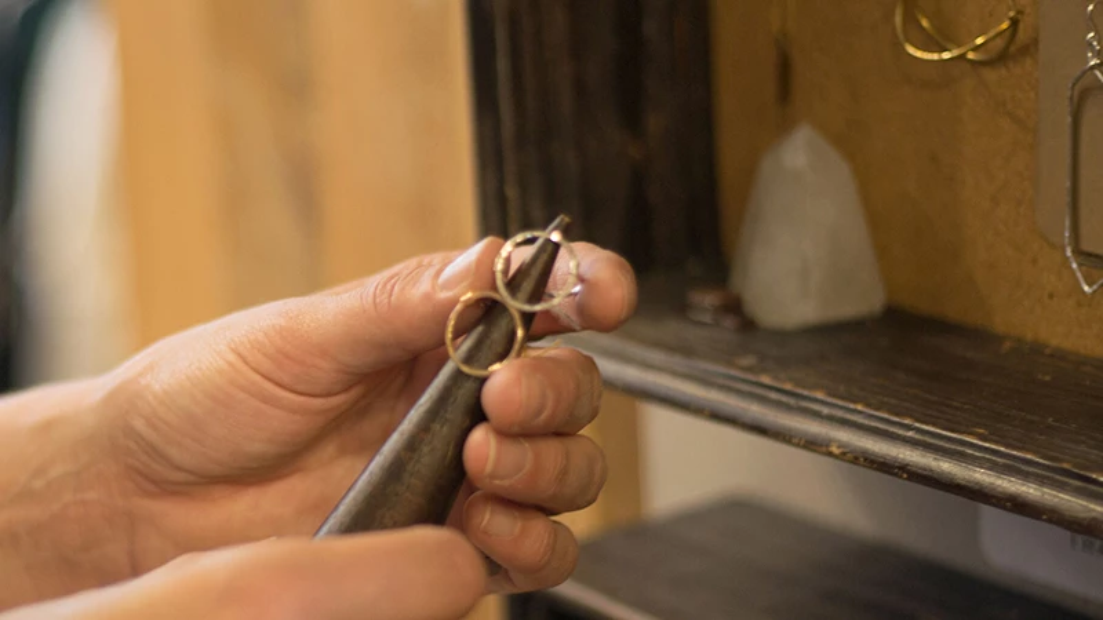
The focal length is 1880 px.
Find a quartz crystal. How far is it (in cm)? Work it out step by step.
Pixel: (805, 240)
Endpoints: (800, 127), (811, 325)
Size in pixels = √((811 − 800)² + (325 − 127)²) = 198 px
True size ≈ 5.6 cm
Depth = focal length × true size ÷ size in pixels = 1880 × 5.6 ÷ 198 = 53.2 cm
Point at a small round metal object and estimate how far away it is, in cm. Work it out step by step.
Pixel: (452, 325)
Endpoints: (448, 356), (516, 309)
Size in pixels = √((516 − 448)² + (356 − 309)²) = 83 px
True size ≈ 1.9 cm
Depth = focal length × true size ÷ size in pixels = 1880 × 1.9 ÷ 83 = 43.0 cm
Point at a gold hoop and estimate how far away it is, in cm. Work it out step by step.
Pixel: (505, 267)
Endpoints: (494, 276), (578, 266)
Size in pixels = √((578 − 494)² + (276 − 266)²) = 85 px
True size ≈ 2.0 cm
Depth = focal length × true size ÷ size in pixels = 1880 × 2.0 ÷ 85 = 44.2 cm
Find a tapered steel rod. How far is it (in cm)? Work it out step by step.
Pixel: (440, 420)
Endpoints: (368, 531), (567, 219)
Size in pixels = √((567 − 368)² + (531 − 219)²) = 370 px
True size ≈ 8.5 cm
Depth = focal length × true size ÷ size in pixels = 1880 × 8.5 ÷ 370 = 43.2 cm
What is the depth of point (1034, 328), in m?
0.492
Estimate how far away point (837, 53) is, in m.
0.537
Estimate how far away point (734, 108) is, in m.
0.581
